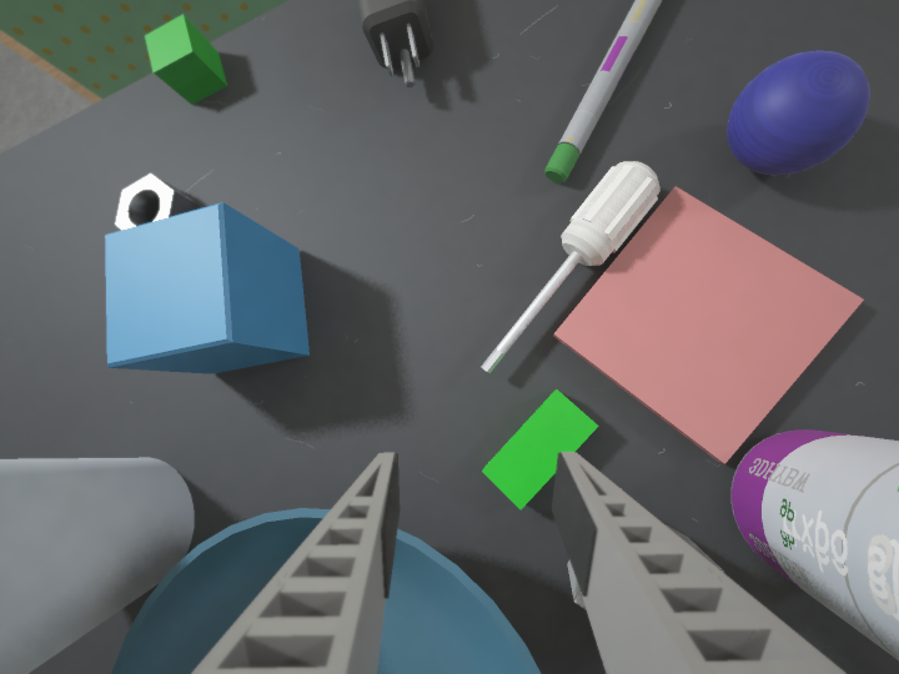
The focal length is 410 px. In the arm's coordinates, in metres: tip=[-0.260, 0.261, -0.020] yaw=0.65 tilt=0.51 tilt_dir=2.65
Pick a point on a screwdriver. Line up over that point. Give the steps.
Screwdriver: at (593, 234)
Where the gripper would land: (500, 447)
Offset right in the picture ~ 0.039 m
Offset up in the picture ~ 0.084 m
Picture right, in the arm's axes = (cos(yaw), sin(yaw)) = (cos(0.65), sin(0.65)) = (0.796, 0.605)
Picture up, in the arm's axes = (-sin(yaw), cos(yaw)) = (-0.605, 0.796)
Move = offset right * picture right + offset up * picture up = 0.039 * (0.796, 0.605) + 0.084 * (-0.605, 0.796) = (-0.020, 0.090) m
Target = tip + move = (-0.260, 0.261) + (-0.020, 0.090) = (-0.280, 0.351) m
Distance to move = sqrt((-0.020)**2 + 0.090**2) = 0.092 m
Lined up before moving (within 0.02 m)? 0.092 >= 0.02, so no
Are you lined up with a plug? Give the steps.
Plug: at (396, 33)
Where the gripper would land: (500, 447)
Offset right in the picture ~ -0.043 m
Offset up in the picture ~ 0.186 m
Picture right, in the arm's axes = (cos(yaw), sin(yaw)) = (cos(0.65), sin(0.65)) = (0.796, 0.605)
Picture up, in the arm's axes = (-sin(yaw), cos(yaw)) = (-0.605, 0.796)
Move = offset right * picture right + offset up * picture up = -0.043 * (0.796, 0.605) + 0.186 * (-0.605, 0.796) = (-0.147, 0.122) m
Target = tip + move = (-0.260, 0.261) + (-0.147, 0.122) = (-0.407, 0.383) m
Distance to move = sqrt((-0.147)**2 + 0.122**2) = 0.191 m
Lined up (within 0.02 m)? 0.191 >= 0.02, so no
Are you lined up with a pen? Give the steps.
Pen: at (601, 90)
Where the gripper would land: (500, 447)
Offset right in the picture ~ 0.046 m
Offset up in the picture ~ 0.152 m
Picture right, in the arm's axes = (cos(yaw), sin(yaw)) = (cos(0.65), sin(0.65)) = (0.796, 0.605)
Picture up, in the arm's axes = (-sin(yaw), cos(yaw)) = (-0.605, 0.796)
Move = offset right * picture right + offset up * picture up = 0.046 * (0.796, 0.605) + 0.152 * (-0.605, 0.796) = (-0.055, 0.149) m
Target = tip + move = (-0.260, 0.261) + (-0.055, 0.149) = (-0.315, 0.410) m
Distance to move = sqrt((-0.055)**2 + 0.149**2) = 0.159 m
Lined up (within 0.02 m)? 0.159 >= 0.02, so no
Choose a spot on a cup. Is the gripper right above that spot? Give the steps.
Cup: at (81, 547)
Where the gripper would land: (500, 447)
Offset right in the picture ~ -0.141 m
Offset up in the picture ~ -0.031 m
Picture right, in the arm's axes = (cos(yaw), sin(yaw)) = (cos(0.65), sin(0.65)) = (0.796, 0.605)
Picture up, in the arm's axes = (-sin(yaw), cos(yaw)) = (-0.605, 0.796)
Move = offset right * picture right + offset up * picture up = -0.141 * (0.796, 0.605) + (-0.031) * (-0.605, 0.796) = (-0.093, -0.110) m
Target = tip + move = (-0.260, 0.261) + (-0.093, -0.110) = (-0.353, 0.151) m
Distance to move = sqrt((-0.093)**2 + (-0.110)**2) = 0.144 m
Lined up (within 0.02 m)? 0.144 >= 0.02, so no
